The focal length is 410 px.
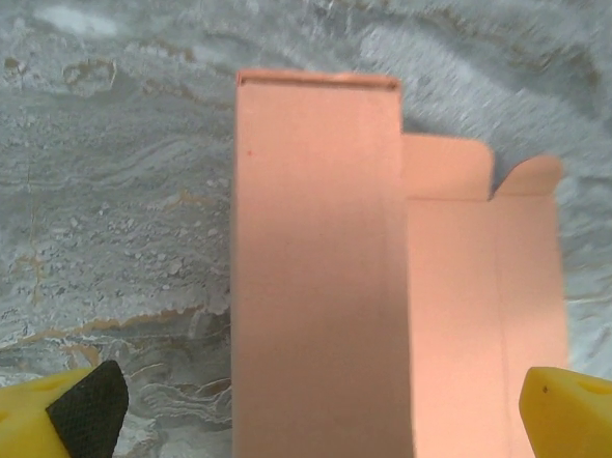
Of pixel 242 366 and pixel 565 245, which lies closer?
pixel 242 366

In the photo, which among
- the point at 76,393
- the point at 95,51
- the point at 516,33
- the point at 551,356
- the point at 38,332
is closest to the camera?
the point at 76,393

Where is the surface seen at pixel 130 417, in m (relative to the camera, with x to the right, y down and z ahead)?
(-0.073, 0.079, 0.168)

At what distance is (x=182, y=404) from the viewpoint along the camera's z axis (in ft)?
0.57

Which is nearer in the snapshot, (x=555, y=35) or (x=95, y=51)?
(x=95, y=51)

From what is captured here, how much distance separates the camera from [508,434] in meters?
0.21

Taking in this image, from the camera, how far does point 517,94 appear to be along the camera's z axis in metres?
0.24

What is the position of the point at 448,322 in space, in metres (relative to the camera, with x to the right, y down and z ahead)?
(0.075, 0.049, 0.211)

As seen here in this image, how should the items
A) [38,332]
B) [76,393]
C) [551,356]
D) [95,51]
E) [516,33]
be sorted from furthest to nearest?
[516,33], [551,356], [95,51], [38,332], [76,393]

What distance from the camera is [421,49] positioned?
230 mm

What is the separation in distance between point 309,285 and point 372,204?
0.076 feet

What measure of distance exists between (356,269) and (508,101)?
0.674ft

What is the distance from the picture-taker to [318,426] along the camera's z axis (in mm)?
84

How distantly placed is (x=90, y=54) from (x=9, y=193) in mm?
70

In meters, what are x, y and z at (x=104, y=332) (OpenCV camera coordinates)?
(-0.085, 0.043, 0.170)

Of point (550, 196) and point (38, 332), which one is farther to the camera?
point (550, 196)

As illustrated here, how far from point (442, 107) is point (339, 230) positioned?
6.65 inches

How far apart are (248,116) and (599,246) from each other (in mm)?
248

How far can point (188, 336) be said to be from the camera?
0.18 metres

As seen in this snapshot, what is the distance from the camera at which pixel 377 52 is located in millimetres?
222

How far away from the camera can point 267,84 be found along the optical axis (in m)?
0.09

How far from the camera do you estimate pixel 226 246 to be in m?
0.19

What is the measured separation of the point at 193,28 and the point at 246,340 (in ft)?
0.56
